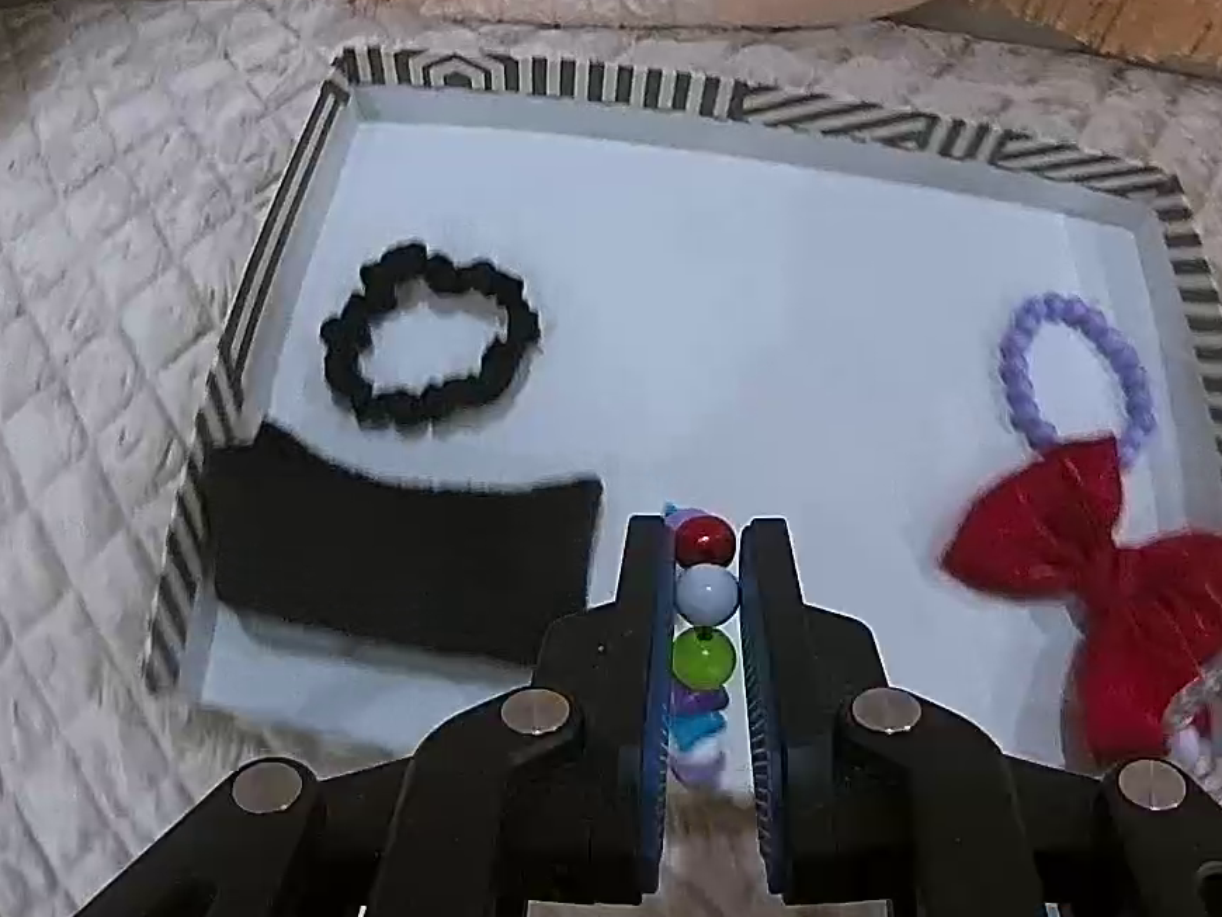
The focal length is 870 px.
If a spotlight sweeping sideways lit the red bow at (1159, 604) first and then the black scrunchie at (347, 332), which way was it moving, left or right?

left

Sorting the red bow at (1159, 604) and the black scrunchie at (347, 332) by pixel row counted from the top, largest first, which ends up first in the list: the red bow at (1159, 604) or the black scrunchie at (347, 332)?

the red bow

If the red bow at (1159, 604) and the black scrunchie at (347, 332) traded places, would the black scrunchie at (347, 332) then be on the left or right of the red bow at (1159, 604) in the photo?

right

